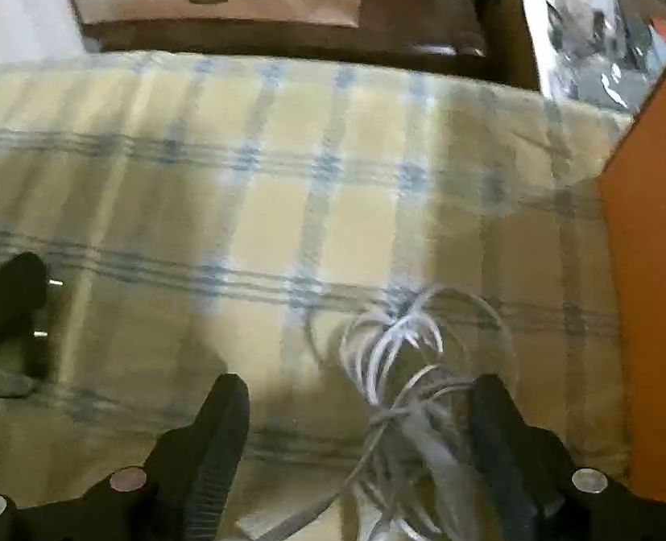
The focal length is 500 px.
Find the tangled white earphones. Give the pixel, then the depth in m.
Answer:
(409, 428), 0.129 m

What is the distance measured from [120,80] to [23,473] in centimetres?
15.7

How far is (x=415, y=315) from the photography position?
0.147m

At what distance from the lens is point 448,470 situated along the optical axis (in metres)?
0.122

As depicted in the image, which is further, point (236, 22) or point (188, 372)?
point (236, 22)

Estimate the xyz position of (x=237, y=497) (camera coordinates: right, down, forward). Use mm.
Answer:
(-26, 61, 123)

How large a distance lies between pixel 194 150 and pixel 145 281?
52 mm

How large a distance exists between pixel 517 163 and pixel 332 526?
139 mm

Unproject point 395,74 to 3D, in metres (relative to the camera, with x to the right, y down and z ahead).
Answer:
(0.025, -0.080, 0.191)

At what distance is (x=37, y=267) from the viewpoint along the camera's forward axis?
140 mm

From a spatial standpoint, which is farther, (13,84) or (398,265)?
(13,84)

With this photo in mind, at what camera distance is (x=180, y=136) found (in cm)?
17.4

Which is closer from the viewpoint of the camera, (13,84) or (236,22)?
(13,84)

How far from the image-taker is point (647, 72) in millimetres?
408

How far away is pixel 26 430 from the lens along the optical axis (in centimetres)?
12.6

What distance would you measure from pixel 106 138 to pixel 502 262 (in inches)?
5.98

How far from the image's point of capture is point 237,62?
0.628ft

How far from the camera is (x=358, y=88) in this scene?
0.612 ft

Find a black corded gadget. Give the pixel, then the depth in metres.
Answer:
(7, 300), 0.136 metres

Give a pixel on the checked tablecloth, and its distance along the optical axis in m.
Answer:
[225, 172], 0.168 m
